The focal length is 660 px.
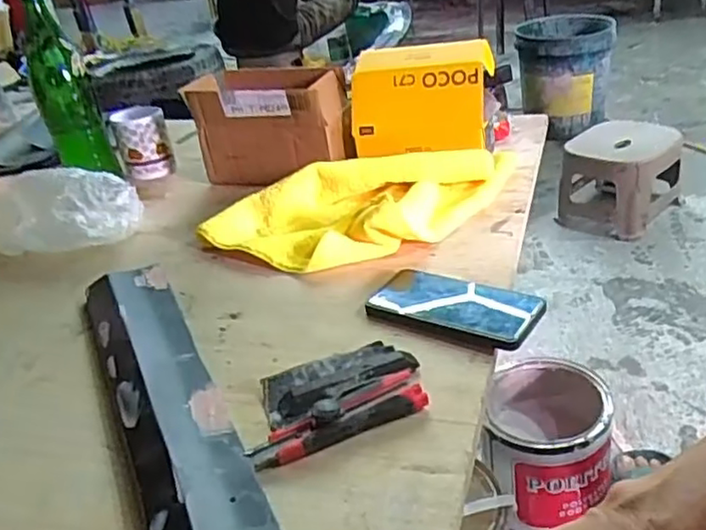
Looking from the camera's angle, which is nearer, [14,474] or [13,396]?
[14,474]

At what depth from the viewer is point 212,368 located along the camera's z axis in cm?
60.8

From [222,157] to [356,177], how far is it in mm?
240

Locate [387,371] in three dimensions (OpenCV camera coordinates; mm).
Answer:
(29, 89, 549)

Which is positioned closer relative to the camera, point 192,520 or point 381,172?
point 192,520

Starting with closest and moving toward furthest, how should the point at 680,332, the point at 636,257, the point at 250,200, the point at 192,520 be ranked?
the point at 192,520
the point at 250,200
the point at 680,332
the point at 636,257

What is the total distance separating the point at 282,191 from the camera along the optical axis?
2.798 feet

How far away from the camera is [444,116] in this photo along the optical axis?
927 mm

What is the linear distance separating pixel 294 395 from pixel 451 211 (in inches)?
13.98

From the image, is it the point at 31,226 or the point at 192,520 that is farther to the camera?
the point at 31,226

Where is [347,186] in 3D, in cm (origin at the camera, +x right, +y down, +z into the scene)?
(-0.6, -10.3, 86.5)

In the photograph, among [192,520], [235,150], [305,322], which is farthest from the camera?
[235,150]

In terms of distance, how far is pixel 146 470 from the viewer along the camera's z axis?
48.7 centimetres

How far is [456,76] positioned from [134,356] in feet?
1.806

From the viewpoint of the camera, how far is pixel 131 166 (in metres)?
1.086

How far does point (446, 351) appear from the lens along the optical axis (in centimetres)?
57.7

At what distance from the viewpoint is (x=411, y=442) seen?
49.5 centimetres

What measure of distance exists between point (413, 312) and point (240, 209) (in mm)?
312

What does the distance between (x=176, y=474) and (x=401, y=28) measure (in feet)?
7.710

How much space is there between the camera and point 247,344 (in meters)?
0.638

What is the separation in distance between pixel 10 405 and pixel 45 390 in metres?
0.030

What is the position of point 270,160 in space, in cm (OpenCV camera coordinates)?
(-11.9, -15.1, 97.3)

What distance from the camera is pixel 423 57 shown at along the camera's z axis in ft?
3.019
